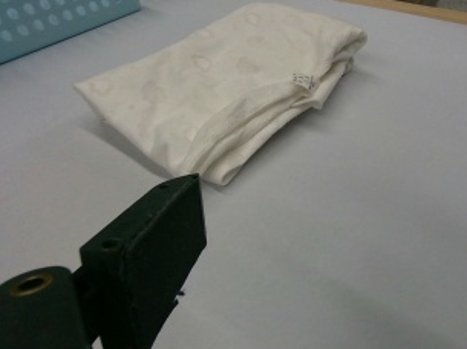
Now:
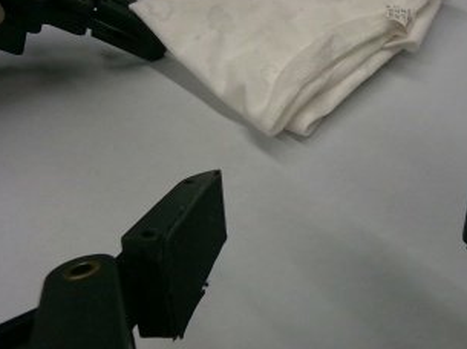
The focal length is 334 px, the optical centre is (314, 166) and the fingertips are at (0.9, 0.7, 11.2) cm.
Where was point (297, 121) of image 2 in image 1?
[214, 172]
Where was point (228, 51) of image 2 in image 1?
[158, 117]
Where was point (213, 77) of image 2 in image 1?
[143, 139]
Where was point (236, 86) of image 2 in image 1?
[161, 145]
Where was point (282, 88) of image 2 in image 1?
[198, 143]
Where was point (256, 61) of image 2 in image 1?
[180, 124]
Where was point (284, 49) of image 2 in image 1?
[204, 112]
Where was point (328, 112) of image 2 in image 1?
[242, 163]
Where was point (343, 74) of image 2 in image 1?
[256, 129]
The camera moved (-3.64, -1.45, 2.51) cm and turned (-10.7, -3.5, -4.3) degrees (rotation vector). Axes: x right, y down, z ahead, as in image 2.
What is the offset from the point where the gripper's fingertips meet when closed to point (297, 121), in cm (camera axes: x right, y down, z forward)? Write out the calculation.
Same point in image 1: (214, 172)
Lens distortion: small
With the camera's turn undone = (214, 172) rotated by (10.7, 3.5, 4.3) degrees = (237, 103)
Parallax in x = 237 - 297 = -60 px
Pixels from centre = 237 - 314 = -77 px
Depth = (focal length * move right - pixels from centre * move ahead) / parallax = (334 * (-3.64) - (-77) * 2.51) / (-60) = (-1215.76 - (-193.27)) / (-60) = -1022.49 / (-60) = 17.0 cm
Right of the camera = (x - centre x) * depth / focal length = (297 - 314) * 17.0 / 334 = -0.9 cm
Down from the camera = (y - centre y) * depth / focal length = (121 - 166) * 17.0 / 334 = -2.3 cm
From the fingertips = (right, down, depth) - fingertips = (-0.9, -2.3, 17.0) - (0.9, 0.7, 11.2) = (-1.8, -3.0, 5.8) cm
Would the fingertips close on that exact spot? no
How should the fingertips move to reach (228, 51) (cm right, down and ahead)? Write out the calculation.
Same point in image 1: (158, 117)
Lens distortion: small
With the camera's turn undone = (158, 117) rotated by (10.7, 3.5, 4.3) degrees = (182, 42)
Parallax in x = 182 - 228 = -46 px
Pixels from centre = 182 - 314 = -132 px
Depth = (focal length * move right - pixels from centre * move ahead) / parallax = (334 * (-3.64) - (-132) * 2.51) / (-46) = (-1215.76 - (-331.32)) / (-46) = -884.44 / (-46) = 19.2 cm
Right of the camera = (x - centre x) * depth / focal length = (228 - 314) * 19.2 / 334 = -4.9 cm
Down from the camera = (y - centre y) * depth / focal length = (51 - 166) * 19.2 / 334 = -6.6 cm
From the fingertips = (right, down, depth) - fingertips = (-4.9, -6.6, 19.2) - (0.9, 0.7, 11.2) = (-5.8, -7.3, 8.0) cm
Would the fingertips close on that exact spot? no
